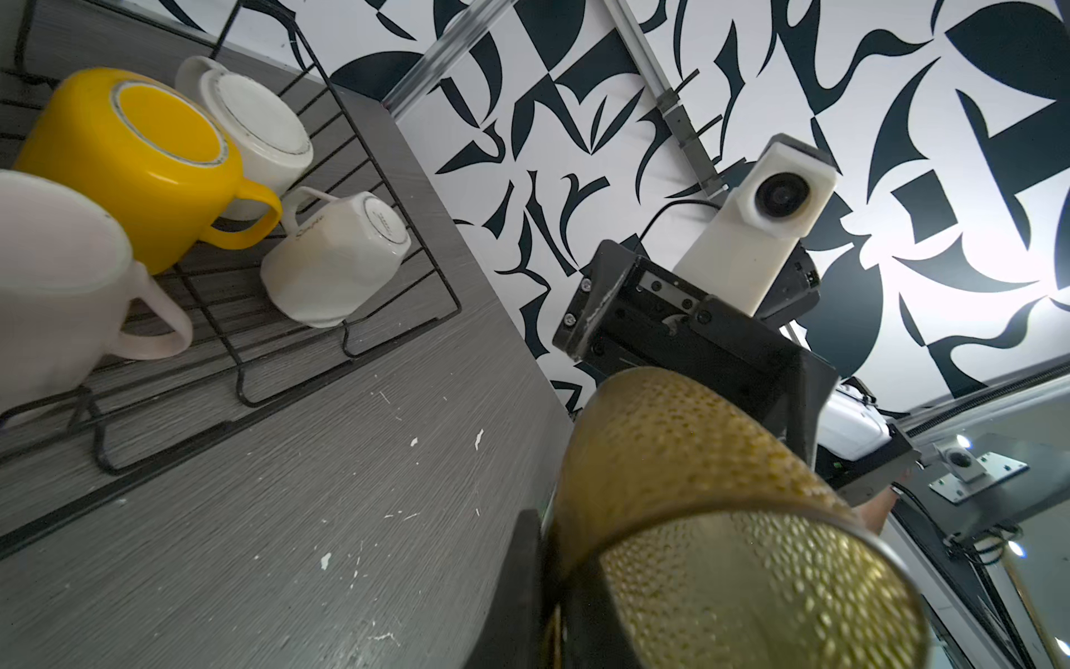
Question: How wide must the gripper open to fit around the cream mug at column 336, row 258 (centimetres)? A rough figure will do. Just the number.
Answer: 10

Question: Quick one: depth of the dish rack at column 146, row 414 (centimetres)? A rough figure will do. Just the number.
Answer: 25

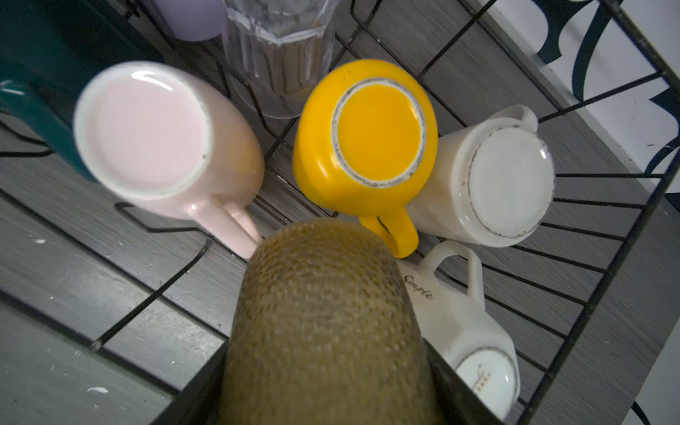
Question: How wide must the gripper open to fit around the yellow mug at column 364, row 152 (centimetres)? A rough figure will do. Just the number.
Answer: 8

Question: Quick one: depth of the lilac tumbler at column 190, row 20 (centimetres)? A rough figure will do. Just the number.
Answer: 17

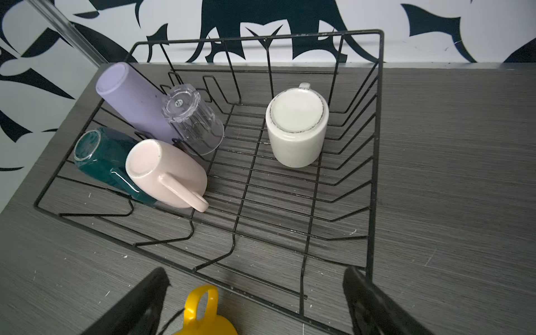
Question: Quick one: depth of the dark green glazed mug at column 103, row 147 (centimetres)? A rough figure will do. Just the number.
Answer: 26

